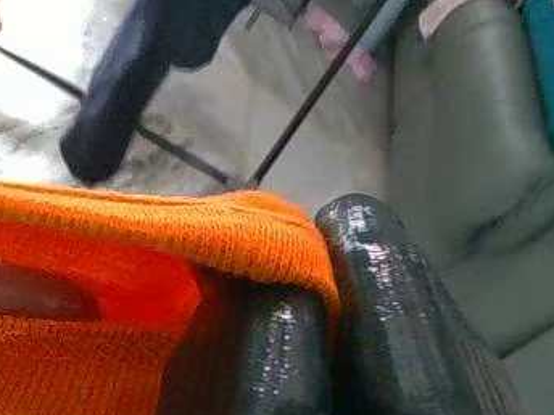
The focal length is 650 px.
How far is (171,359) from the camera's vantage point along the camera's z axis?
0.065m

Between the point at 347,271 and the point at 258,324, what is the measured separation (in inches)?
0.57

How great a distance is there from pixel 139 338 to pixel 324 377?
0.032 metres

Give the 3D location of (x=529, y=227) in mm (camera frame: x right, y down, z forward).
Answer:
(366, 29, 966)

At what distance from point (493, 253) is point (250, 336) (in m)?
1.012

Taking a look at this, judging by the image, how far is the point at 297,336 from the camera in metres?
0.063

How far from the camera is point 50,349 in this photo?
0.084 m

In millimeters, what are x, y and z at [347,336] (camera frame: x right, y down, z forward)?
(7, 13, 67)

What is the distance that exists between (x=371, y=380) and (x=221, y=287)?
0.018 metres

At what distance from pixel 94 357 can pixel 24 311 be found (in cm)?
1.1

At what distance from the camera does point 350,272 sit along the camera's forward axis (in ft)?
0.238

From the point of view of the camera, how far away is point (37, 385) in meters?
0.082

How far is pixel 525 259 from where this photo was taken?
3.132 feet

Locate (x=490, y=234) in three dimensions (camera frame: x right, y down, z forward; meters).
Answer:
(0.328, 0.041, 1.021)

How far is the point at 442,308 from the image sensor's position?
0.068 metres

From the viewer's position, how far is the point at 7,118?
1.015 metres

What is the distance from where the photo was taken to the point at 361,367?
0.206 ft
